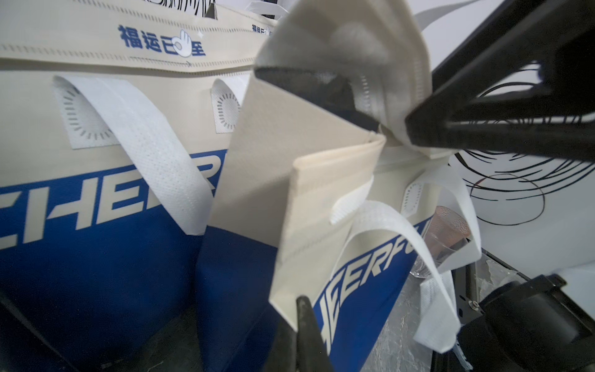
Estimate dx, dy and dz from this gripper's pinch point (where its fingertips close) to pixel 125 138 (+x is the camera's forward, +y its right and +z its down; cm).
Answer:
(0.1, -7.9, -7.2)

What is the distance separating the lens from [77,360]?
15.9cm

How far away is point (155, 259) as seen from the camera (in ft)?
0.532

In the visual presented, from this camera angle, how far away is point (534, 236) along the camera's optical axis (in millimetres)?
451

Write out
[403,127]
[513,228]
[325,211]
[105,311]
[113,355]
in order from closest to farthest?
1. [325,211]
2. [403,127]
3. [105,311]
4. [113,355]
5. [513,228]

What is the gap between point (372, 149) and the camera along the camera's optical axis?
0.074 m

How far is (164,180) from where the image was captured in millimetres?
106

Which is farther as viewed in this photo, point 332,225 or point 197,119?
point 197,119

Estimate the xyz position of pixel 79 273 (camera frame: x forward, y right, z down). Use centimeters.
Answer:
(12.6, -13.2, 4.8)

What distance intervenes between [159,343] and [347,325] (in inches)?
7.73

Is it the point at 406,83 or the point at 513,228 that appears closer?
the point at 406,83

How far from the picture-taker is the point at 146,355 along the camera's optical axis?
207 mm

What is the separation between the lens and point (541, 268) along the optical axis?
1.515 feet

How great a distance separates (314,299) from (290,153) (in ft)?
0.204

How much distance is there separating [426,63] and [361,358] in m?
0.230

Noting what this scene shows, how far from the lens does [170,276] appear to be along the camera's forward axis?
0.180m

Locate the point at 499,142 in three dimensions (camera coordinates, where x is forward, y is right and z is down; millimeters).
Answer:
(83, 81, -17)

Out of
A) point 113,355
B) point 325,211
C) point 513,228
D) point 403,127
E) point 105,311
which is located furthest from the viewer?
point 513,228

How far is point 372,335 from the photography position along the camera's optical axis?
0.654ft

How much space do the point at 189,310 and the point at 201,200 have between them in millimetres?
188

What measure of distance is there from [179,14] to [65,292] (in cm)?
17.9

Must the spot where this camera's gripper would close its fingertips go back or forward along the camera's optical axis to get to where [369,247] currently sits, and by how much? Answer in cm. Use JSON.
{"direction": "forward", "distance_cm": 4.8}

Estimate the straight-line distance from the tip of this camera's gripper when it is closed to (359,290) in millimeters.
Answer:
81

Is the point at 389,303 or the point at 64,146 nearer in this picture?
the point at 64,146

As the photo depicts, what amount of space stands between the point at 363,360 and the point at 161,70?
27.9 centimetres

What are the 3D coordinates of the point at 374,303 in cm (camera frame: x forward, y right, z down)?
(18.1, 6.9, 9.4)

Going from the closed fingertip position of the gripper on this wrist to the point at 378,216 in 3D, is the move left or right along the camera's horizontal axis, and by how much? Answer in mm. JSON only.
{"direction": "right", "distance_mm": 43}
